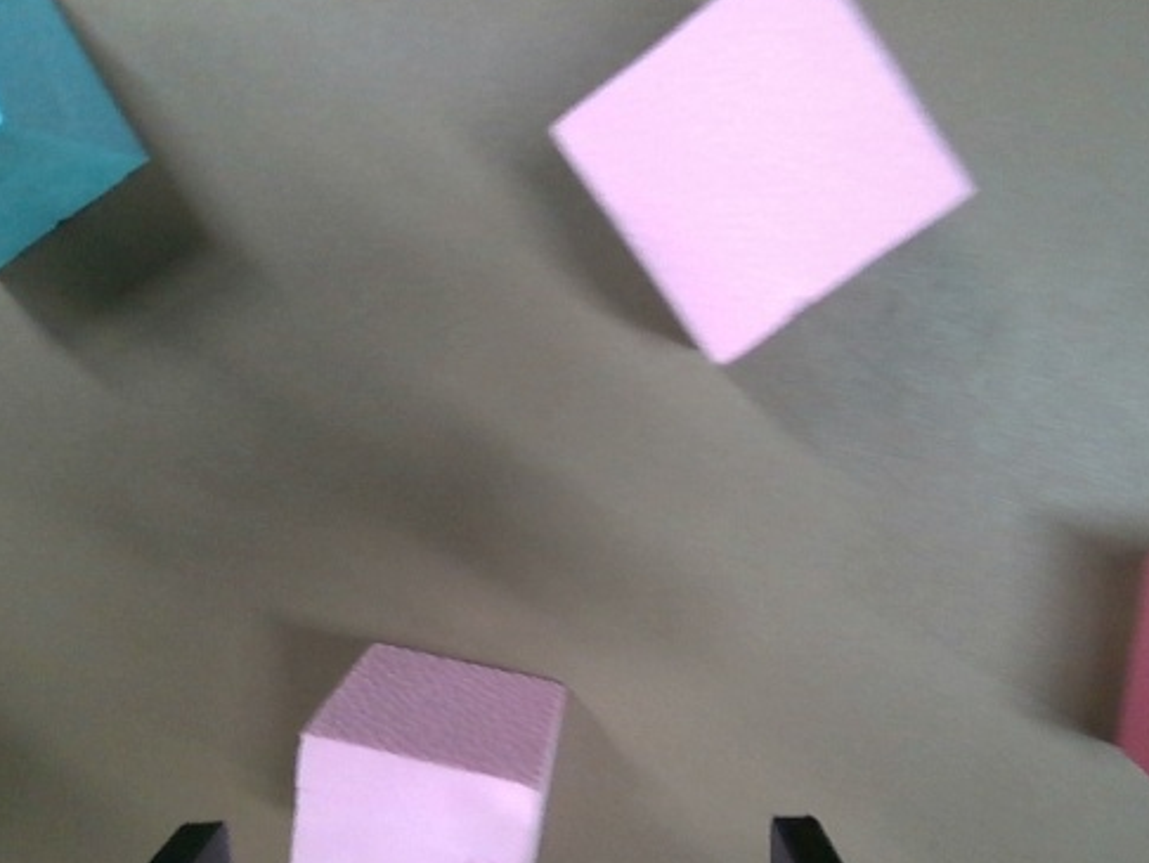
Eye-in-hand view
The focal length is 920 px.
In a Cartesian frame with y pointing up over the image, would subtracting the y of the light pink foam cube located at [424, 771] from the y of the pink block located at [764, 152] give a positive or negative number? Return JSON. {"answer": "positive"}
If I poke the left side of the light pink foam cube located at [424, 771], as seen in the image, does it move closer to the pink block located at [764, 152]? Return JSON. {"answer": "yes"}
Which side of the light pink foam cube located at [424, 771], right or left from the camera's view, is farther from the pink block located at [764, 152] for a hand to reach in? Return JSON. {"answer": "left"}
